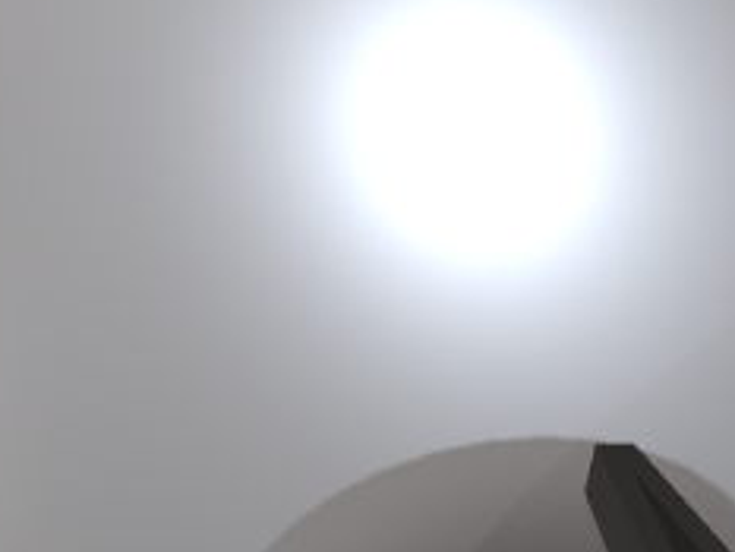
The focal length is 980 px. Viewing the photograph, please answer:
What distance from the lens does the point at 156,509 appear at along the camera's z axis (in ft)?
1.030

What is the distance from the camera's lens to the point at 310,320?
28.3 centimetres

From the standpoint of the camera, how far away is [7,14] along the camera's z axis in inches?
8.70

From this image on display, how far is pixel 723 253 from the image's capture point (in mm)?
292

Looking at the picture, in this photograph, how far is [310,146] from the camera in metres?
0.253

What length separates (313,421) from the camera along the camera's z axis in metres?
0.304
